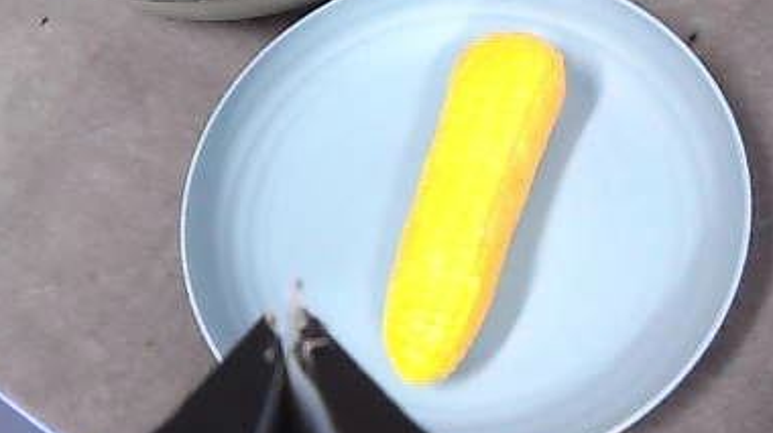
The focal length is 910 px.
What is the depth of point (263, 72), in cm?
38.0
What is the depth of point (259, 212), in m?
0.365
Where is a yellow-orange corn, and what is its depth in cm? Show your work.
Pixel: (505, 96)
Edge pixels: (409, 381), (524, 36)
Size in the image = sqrt((524 - 409)**2 + (381 - 36)**2) = 364 px
Actual size ~ 12.9 cm
Distance = focal length * actual size / size in the image = 910 * 12.9 / 364 = 32.2 cm
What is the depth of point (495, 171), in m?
0.311
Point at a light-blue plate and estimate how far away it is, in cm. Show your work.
Pixel: (623, 273)
Edge pixels: (229, 91), (725, 311)
Size in the image = sqrt((725 - 229)**2 + (311 - 91)**2) = 543 px
Actual size ~ 19.8 cm
Distance = focal length * actual size / size in the image = 910 * 19.8 / 543 = 33.2 cm
